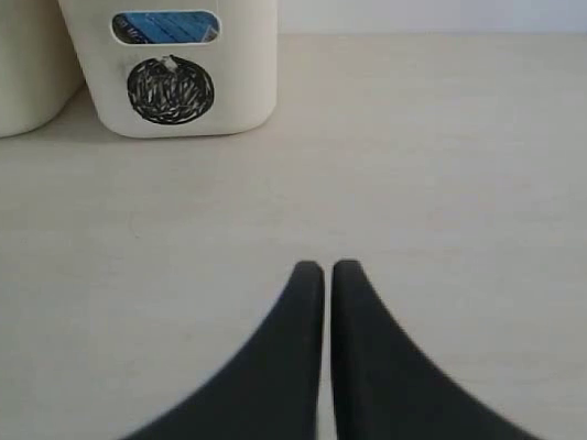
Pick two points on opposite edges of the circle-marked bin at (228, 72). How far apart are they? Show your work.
True span: about 15.7 cm
Edges: (67, 24), (276, 24)
Span in the image = 276 - 67 = 209 px
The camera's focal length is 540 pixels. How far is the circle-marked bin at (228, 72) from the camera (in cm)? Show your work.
Distance = focal length * true span / span in the image = 540 * 15.7 / 209 = 40.6 cm
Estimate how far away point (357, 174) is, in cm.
43.6
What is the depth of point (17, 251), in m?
0.363
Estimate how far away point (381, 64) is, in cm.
60.4
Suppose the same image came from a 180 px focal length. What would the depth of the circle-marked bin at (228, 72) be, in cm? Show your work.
Distance = focal length * true span / span in the image = 180 * 15.7 / 209 = 13.5 cm
